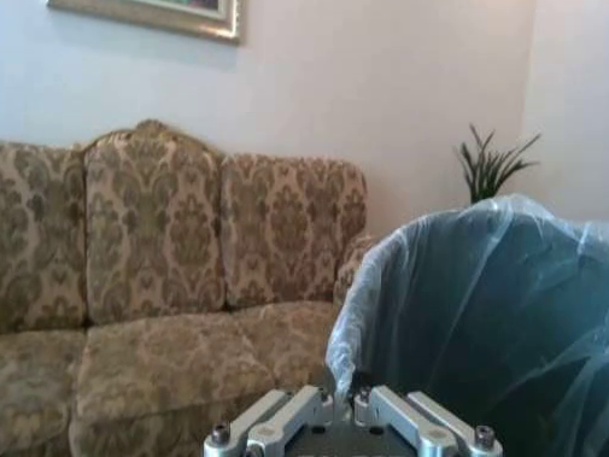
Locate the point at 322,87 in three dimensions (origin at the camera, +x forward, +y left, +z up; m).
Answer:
(2.208, -0.101, 0.589)

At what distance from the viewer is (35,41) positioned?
1668 mm

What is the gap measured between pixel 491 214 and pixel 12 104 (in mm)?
1950

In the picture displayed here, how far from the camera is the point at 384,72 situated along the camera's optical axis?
236.3 centimetres

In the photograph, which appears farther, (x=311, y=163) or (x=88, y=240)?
(x=311, y=163)

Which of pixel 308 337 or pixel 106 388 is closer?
pixel 106 388

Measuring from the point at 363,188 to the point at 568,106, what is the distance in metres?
1.700

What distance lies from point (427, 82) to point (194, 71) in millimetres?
1434

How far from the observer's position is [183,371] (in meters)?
1.175

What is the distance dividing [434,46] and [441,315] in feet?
8.204

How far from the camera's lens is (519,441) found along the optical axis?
0.282m

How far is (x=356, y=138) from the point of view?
232.4cm

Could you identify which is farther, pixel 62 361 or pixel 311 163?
pixel 311 163

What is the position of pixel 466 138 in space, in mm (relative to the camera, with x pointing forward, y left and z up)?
(2686, -1113, 468)

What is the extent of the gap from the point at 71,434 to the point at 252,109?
1.405 metres

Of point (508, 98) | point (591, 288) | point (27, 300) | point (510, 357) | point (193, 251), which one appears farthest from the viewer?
point (508, 98)

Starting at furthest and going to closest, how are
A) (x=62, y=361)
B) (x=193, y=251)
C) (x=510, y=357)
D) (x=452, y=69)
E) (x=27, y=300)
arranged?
(x=452, y=69), (x=193, y=251), (x=27, y=300), (x=62, y=361), (x=510, y=357)

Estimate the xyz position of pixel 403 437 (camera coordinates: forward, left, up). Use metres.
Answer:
(0.147, -0.038, -0.060)

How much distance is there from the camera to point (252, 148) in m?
2.079

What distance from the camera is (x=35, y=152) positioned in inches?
58.41

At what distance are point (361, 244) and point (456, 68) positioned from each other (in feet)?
4.334

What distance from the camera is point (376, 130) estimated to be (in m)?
2.374

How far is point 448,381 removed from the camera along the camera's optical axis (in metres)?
0.290
